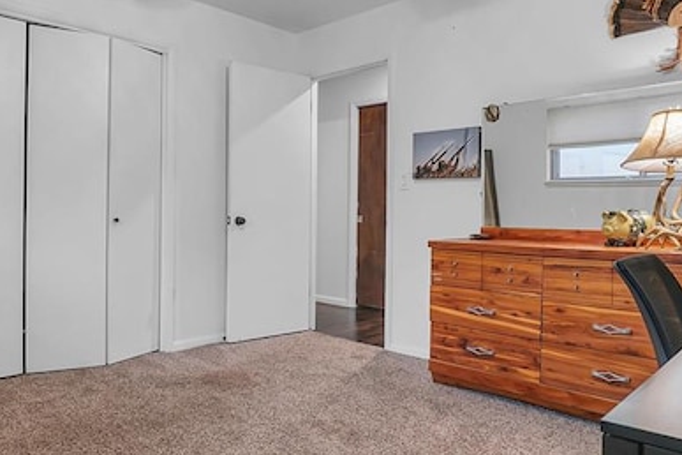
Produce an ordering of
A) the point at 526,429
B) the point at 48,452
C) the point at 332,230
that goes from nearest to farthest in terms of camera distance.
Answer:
the point at 48,452
the point at 526,429
the point at 332,230

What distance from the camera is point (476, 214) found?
376 centimetres

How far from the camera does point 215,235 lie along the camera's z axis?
418cm

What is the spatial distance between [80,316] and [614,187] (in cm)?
331

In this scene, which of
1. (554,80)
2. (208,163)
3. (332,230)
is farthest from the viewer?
(332,230)

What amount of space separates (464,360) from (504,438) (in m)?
0.68

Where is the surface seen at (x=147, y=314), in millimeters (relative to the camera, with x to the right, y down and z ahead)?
(-1411, 631, 3805)

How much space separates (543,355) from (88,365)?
2.74 metres

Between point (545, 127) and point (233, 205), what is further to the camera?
point (233, 205)

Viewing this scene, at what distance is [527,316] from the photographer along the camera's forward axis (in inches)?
119

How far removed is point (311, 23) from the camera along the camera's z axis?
4581mm

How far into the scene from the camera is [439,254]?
339 cm

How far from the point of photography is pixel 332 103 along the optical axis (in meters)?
6.11

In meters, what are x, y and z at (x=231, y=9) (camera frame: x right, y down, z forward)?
(-0.87, -1.72, 4.19)

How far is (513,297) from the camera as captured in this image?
121 inches

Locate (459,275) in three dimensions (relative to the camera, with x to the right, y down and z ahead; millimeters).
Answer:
(669, 281, 3295)

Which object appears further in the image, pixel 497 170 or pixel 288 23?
pixel 288 23

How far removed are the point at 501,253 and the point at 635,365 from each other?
804 millimetres

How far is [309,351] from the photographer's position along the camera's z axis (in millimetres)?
4002

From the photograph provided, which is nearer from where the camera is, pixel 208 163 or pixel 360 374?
pixel 360 374

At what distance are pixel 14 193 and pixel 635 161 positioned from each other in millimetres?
3391

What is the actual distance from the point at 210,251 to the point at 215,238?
11 centimetres

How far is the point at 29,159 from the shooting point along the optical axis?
3149 millimetres
